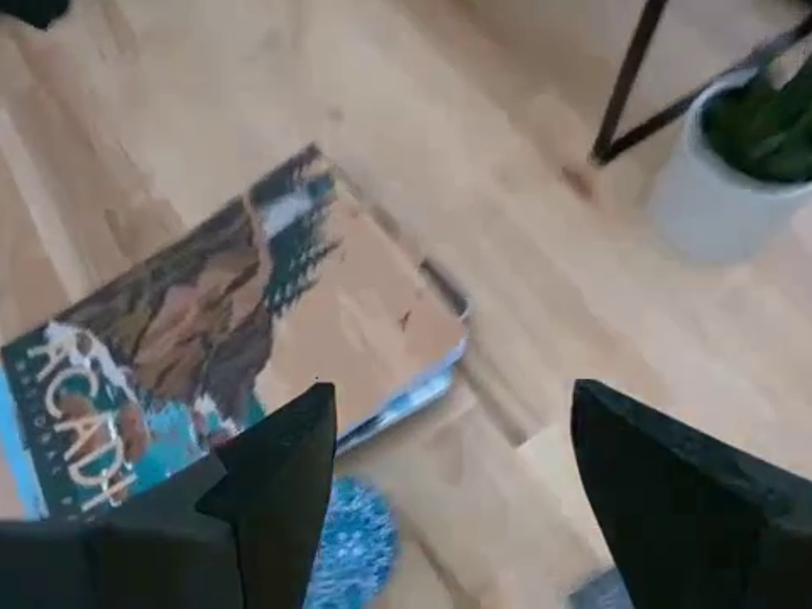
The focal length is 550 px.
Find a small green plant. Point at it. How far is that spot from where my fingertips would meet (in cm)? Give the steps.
Where the fingertips would meet: at (454, 400), depth ≈ 10.9 cm
Small green plant: at (762, 120), depth ≈ 26.0 cm
Forward = object depth − fingertip depth = 26.0 − 10.9 = 15.1 cm
Right of the fingertips ≈ 16.2 cm
Down from the fingertips ≈ -10.8 cm
Straight-line distance = √(forward² + right² + down²) = √(15.1² + 16.2² + (-10.8)²) = 24.6 cm
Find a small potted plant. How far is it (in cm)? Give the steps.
Pixel: (755, 158)
Edges: (697, 98), (798, 207)
Size in pixels = √((798 − 697)² + (207 − 98)²) = 149 px
Real size ≈ 7.3 cm
Depth = focal length × real size / size in pixels = 550 × 7.3 / 149 = 26.9 cm
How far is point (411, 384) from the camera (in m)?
0.273
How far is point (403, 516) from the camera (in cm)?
28.9
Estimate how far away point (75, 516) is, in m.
0.257
